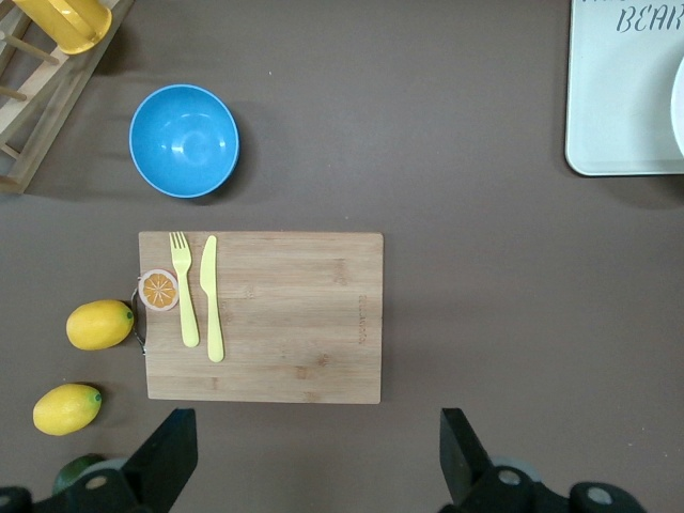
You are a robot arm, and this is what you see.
> Distance from the jaw tips to the cutting board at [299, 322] along the approach axis? In m, please. Answer in JSON.
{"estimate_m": 0.398}
> Should the TCP slide left or right to align with the cutting board? Answer in JSON.
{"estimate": "left"}
